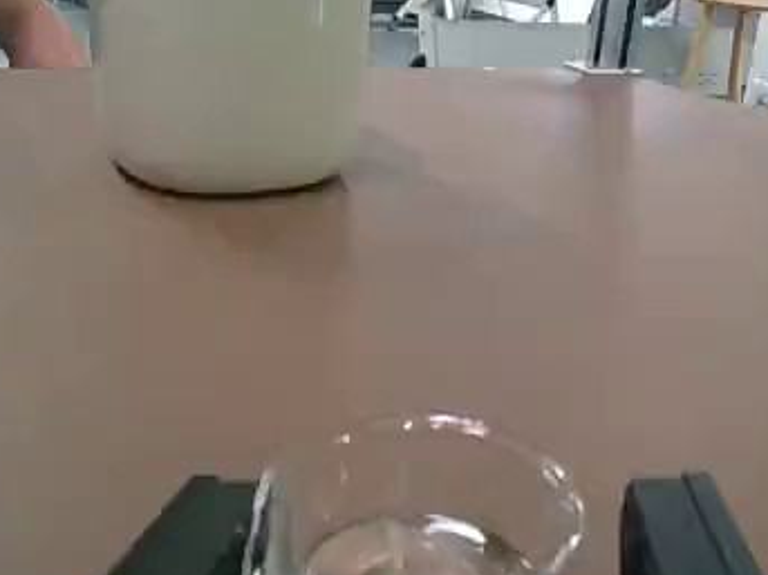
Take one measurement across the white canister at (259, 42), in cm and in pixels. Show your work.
Real size ≈ 12.8 cm
Endpoints: (92, 42), (366, 42)
Apparent size = 366 - 92 = 274 px
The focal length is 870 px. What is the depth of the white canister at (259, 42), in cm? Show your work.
Distance from the camera = focal length * real size / apparent size = 870 * 12.8 / 274 = 40.6 cm
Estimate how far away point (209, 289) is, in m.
0.325
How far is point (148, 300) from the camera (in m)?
0.311
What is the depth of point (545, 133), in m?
0.621
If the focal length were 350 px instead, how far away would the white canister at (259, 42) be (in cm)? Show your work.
Distance from the camera = focal length * real size / apparent size = 350 * 12.8 / 274 = 16.4 cm
